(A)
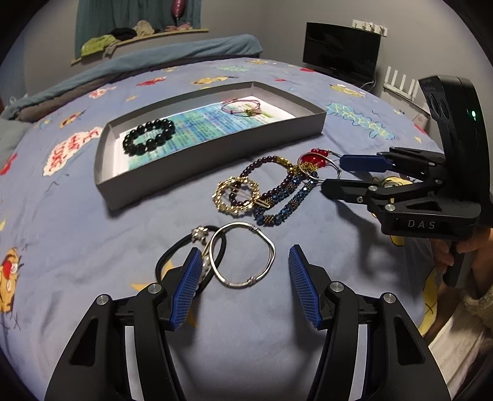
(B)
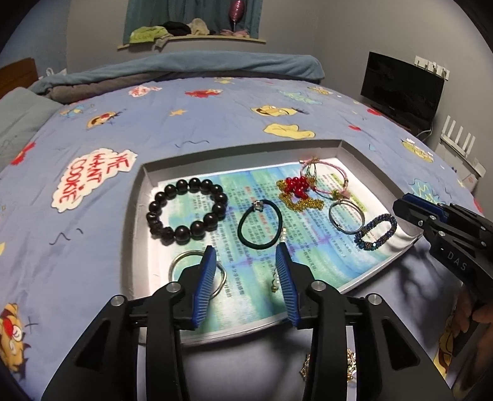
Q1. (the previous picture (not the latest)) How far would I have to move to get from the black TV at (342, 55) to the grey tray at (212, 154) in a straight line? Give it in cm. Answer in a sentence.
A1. In the real scene, the black TV at (342, 55) and the grey tray at (212, 154) are separated by 160.5 cm, point to point.

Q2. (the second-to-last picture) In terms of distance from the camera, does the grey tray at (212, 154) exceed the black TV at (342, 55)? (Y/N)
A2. N.

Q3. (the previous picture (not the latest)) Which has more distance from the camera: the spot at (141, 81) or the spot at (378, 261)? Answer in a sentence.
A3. Comparing how far the spot at (378, 261) and the spot at (141, 81) are from the camera, the farther is the spot at (141, 81).

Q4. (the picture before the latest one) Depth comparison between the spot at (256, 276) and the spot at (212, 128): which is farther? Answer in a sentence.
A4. For the spot at (256, 276) versus the spot at (212, 128), the deeper object is the spot at (212, 128).

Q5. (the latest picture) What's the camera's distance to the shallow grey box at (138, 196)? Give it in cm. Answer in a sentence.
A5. Relative to the camera, the shallow grey box at (138, 196) sits at a depth of 18.0 cm.

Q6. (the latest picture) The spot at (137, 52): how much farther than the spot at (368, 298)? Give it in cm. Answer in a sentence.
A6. The spot at (137, 52) sits deeper in the scene than the spot at (368, 298), by 124.8 cm.

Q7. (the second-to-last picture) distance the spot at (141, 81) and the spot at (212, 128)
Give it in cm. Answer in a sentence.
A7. As the crow flies, the spot at (141, 81) to the spot at (212, 128) is 65.8 cm.

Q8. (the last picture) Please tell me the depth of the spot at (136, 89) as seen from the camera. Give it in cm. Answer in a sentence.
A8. Along the camera's viewing axis, the spot at (136, 89) is 60.1 cm out.

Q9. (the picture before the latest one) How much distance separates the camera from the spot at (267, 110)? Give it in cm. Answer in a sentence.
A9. The range from the camera to the spot at (267, 110) is 30.2 cm.

